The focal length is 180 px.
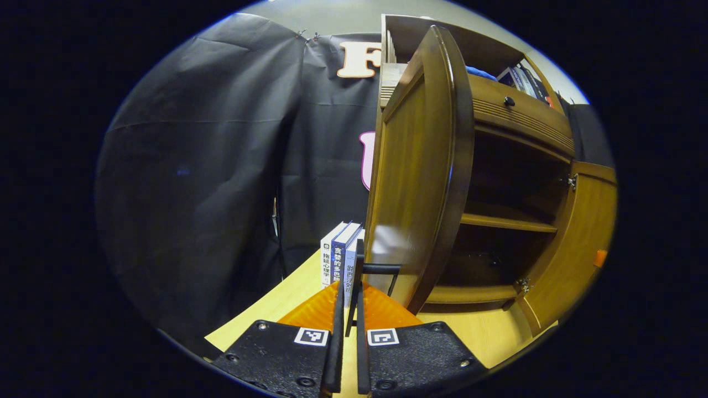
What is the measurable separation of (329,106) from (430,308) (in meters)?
0.932

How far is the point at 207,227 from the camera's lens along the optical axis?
0.380 metres

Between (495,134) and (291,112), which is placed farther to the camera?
(291,112)

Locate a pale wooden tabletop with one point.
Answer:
(487,331)

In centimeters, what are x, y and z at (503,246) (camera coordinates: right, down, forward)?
(67.1, 23.0, 56.8)

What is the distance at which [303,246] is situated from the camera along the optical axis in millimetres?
780

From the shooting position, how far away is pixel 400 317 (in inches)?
3.18

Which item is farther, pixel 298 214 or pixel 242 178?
pixel 298 214

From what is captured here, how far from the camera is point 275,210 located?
0.682 m

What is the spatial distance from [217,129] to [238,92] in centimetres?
15.6

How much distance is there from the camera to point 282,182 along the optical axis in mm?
659

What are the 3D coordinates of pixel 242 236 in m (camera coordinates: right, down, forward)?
(-0.393, 0.138, 0.519)

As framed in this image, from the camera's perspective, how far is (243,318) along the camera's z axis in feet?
1.047

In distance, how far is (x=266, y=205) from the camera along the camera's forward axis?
61.6cm

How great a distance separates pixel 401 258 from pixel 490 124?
30.7cm

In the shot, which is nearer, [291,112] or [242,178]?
[242,178]

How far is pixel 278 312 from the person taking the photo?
387 mm

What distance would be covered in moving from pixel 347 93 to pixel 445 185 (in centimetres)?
75.5
